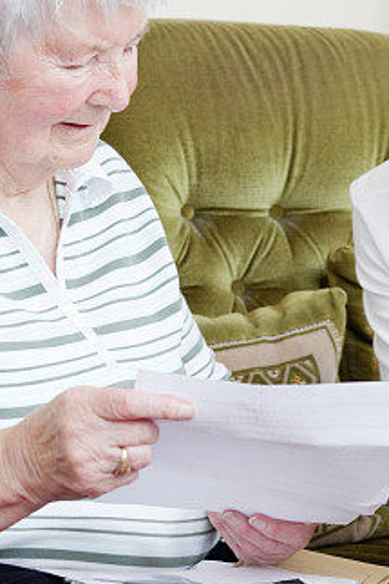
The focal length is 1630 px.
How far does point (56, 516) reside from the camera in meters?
1.39

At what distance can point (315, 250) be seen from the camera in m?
2.18

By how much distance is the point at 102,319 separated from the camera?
1.48 meters

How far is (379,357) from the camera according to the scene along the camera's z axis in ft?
5.96

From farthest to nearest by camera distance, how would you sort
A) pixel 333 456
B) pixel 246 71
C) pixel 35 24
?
pixel 246 71
pixel 35 24
pixel 333 456

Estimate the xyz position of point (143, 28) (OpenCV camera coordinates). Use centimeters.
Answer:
(-4, -23, 144)

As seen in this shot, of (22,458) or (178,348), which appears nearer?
(22,458)

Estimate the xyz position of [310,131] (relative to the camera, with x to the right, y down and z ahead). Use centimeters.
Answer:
(16, -22, 219)

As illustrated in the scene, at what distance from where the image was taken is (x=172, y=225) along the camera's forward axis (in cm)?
207

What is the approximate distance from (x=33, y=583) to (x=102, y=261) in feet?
1.14

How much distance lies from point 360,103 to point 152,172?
14.0 inches

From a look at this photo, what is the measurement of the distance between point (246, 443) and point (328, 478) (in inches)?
2.9

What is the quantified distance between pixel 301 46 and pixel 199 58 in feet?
0.58

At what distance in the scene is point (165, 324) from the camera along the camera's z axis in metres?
1.55

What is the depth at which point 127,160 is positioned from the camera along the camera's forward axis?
205 cm

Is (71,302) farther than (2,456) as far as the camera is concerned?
Yes

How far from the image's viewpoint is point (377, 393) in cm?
112

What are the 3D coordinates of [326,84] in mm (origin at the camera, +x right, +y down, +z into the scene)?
(181, -285, 2224)

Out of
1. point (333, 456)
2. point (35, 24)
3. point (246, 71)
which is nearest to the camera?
point (333, 456)

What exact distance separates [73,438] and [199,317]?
2.94 ft

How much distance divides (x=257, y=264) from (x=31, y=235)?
708 mm

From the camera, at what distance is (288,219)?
2191 mm

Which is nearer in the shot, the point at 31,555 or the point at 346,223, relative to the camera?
the point at 31,555
